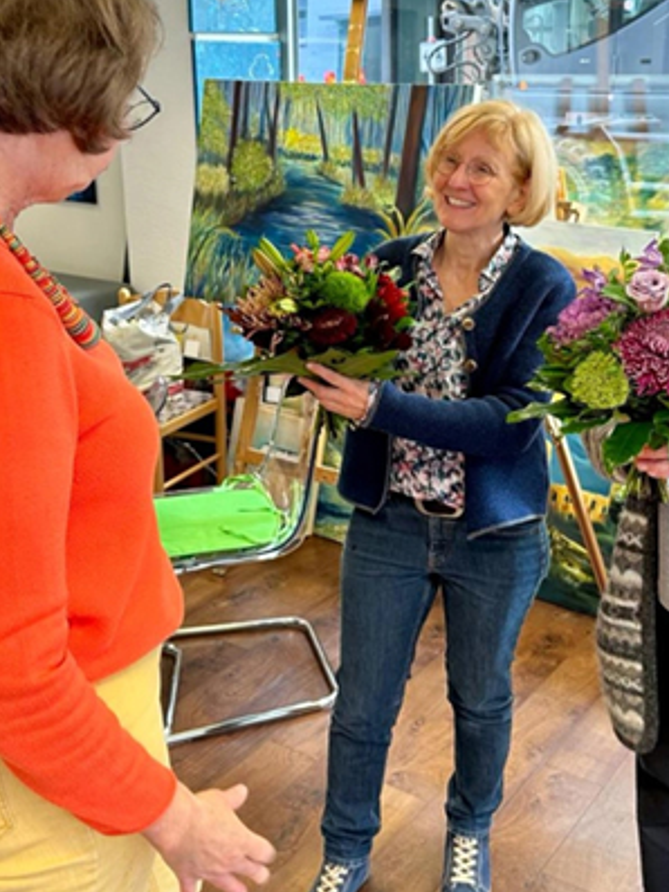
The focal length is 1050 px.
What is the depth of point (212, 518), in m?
2.787
